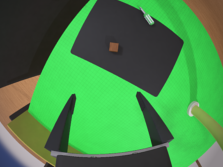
### How far must you still advance to be level with the cube @ (113,47) (cm)?
About 23.0 cm

### how far in front of the tool tip is the screwdriver @ (147,17), along the approach
[cm]
About 26.9 cm

### how much do we shift the wrist sideways to center the fingers on the screwdriver @ (147,17)
[cm]
17.8 cm to the right

### gripper to the cube @ (113,47): go left or go right?
Right

